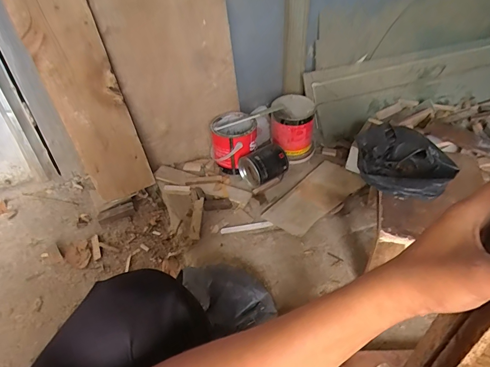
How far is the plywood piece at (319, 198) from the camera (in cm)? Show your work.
Edges: (278, 227), (347, 170)
Actual span ≈ 27.8 cm
Span in pixels = √((347 − 278)² + (227 − 170)²) = 89 px
Focal length ≈ 350 px
Distance from the camera = focal length × actual span / span in pixels = 350 × 27.8 / 89 = 109.3 cm
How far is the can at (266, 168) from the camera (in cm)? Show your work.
Edges: (240, 176), (286, 154)
Actual span ≈ 16.3 cm
Span in pixels = √((286 − 240)² + (176 − 154)²) = 51 px
Distance from the camera = focal length × actual span / span in pixels = 350 × 16.3 / 51 = 111.9 cm
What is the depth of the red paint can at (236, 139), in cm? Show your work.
Edges: (233, 111), (233, 174)
Actual span ≈ 21.3 cm
Span in pixels = 174 − 111 = 63 px
Distance from the camera = focal length × actual span / span in pixels = 350 × 21.3 / 63 = 118.3 cm
